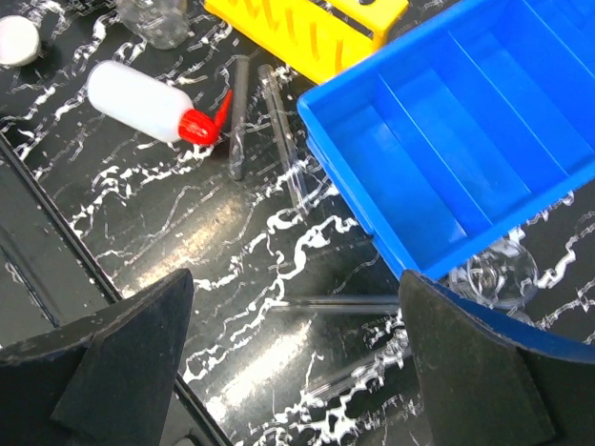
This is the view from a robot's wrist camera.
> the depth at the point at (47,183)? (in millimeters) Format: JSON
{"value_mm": 440}
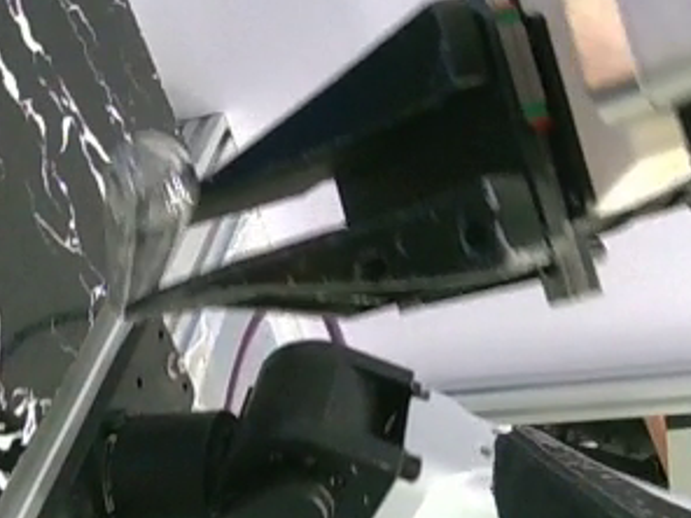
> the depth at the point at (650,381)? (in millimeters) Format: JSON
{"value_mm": 756}
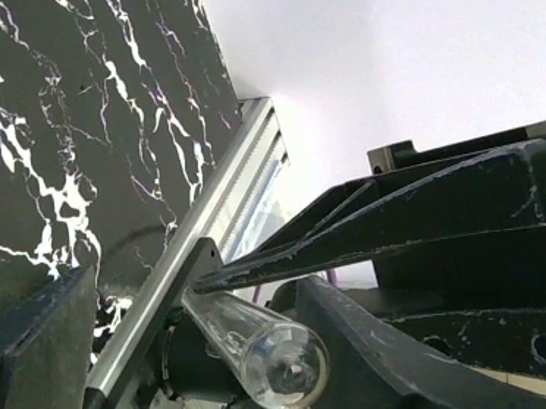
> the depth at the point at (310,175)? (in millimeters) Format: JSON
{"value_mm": 687}
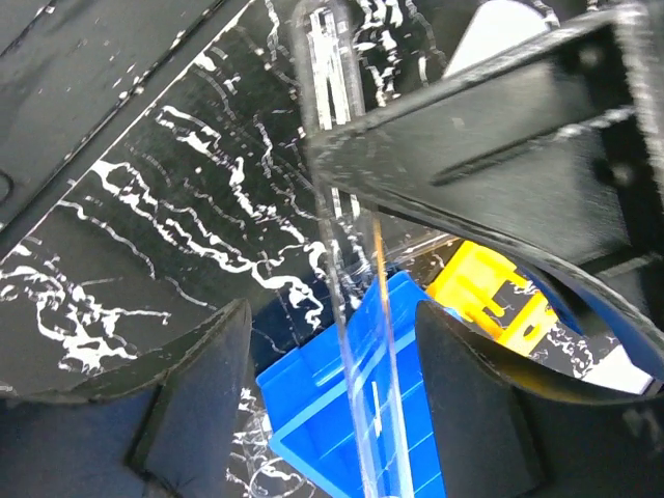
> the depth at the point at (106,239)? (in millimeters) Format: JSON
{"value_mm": 309}
